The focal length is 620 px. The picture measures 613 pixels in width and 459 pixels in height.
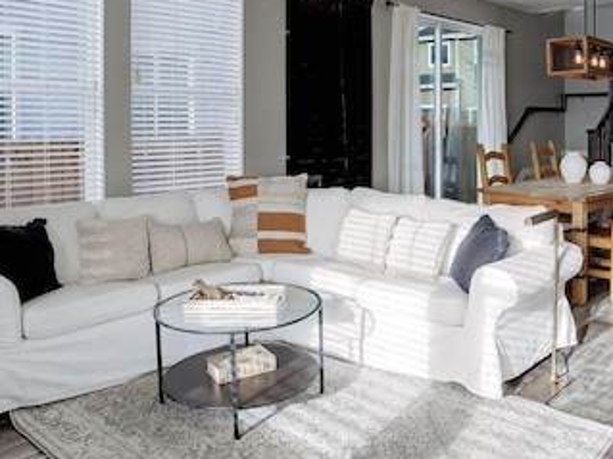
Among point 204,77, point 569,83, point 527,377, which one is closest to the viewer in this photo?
point 527,377

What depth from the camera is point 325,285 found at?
3.66 metres

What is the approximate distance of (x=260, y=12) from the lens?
4895 mm

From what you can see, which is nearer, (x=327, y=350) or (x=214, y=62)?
(x=327, y=350)

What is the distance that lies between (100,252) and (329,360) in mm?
1385

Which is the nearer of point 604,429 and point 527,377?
point 604,429

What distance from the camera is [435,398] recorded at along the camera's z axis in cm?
298

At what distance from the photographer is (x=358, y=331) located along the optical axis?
11.3 feet

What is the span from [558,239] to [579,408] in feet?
2.53

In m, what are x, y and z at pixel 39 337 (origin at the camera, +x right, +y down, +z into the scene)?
(-1.21, 0.48, 3.07)

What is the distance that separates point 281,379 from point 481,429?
90cm

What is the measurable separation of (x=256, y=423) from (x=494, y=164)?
5173 mm

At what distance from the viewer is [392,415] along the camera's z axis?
9.31 feet

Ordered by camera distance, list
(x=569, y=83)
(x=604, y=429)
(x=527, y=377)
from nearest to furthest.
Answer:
1. (x=604, y=429)
2. (x=527, y=377)
3. (x=569, y=83)

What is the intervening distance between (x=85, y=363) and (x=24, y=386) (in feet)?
0.90

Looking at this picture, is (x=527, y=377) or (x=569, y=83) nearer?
(x=527, y=377)

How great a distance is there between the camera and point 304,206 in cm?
428

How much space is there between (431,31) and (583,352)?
13.9ft

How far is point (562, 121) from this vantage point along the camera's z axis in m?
8.56

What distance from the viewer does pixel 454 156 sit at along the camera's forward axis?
6.94 metres

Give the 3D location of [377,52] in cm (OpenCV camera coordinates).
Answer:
(69, -171, 580)

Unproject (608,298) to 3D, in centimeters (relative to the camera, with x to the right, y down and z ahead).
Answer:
(224, 51, 447)

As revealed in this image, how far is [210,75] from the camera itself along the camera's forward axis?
4685mm
